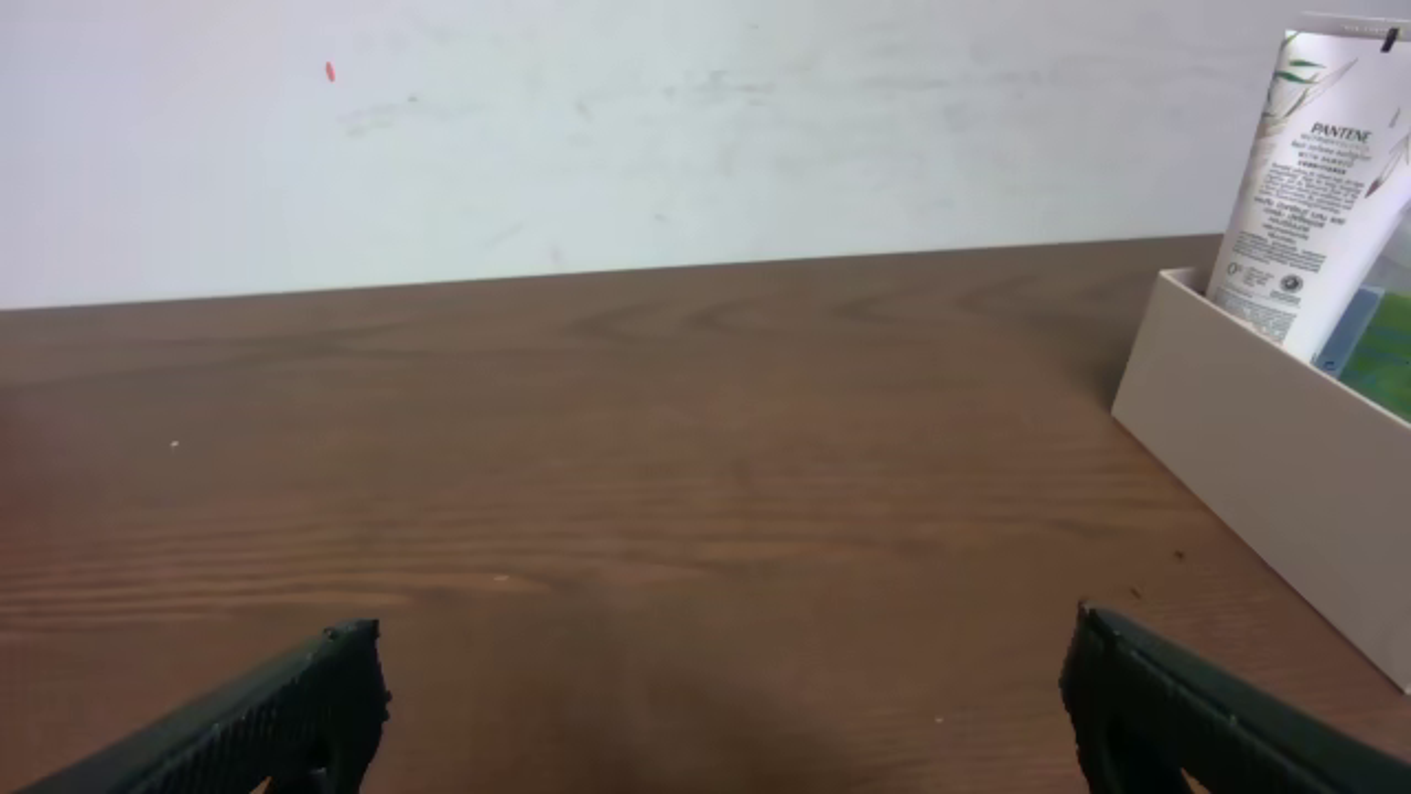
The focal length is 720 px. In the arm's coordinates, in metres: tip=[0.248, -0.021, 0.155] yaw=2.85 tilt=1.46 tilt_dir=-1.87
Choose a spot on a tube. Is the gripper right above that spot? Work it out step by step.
Tube: at (1312, 179)
Where the gripper would land: below the image
Error right in the image ~ 0.252 m
Error up in the image ~ 0.238 m
Image right, in the arm's axes = (cos(yaw), sin(yaw)) = (cos(2.85), sin(2.85)) = (-0.958, 0.287)
Image up, in the arm's axes = (-sin(yaw), cos(yaw)) = (-0.287, -0.958)
Move = error right * image right + error up * image up = 0.252 * (-0.958, 0.287) + 0.238 * (-0.287, -0.958) = (-0.310, -0.156) m
Target = tip + move = (0.248, -0.021) + (-0.310, -0.156) = (-0.062, -0.177) m
Distance to move = sqrt((-0.310)**2 + (-0.156)**2) = 0.347 m
Lined up (within 0.02 m)? 0.347 >= 0.02, so no
